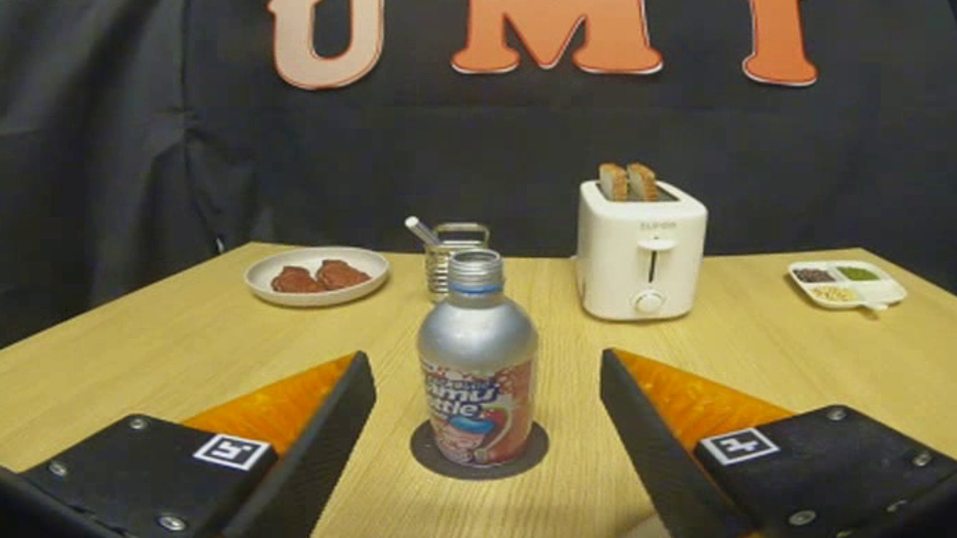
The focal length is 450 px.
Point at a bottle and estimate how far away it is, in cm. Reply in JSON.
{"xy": [476, 360], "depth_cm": 23.0}
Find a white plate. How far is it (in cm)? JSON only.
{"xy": [317, 274], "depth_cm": 66.1}
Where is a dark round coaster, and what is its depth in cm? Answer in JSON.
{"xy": [480, 469], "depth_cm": 26.3}
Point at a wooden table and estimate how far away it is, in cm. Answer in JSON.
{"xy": [156, 350], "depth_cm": 41.4}
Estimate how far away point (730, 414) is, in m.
0.09
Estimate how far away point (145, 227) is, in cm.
94.2
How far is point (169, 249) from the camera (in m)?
1.00
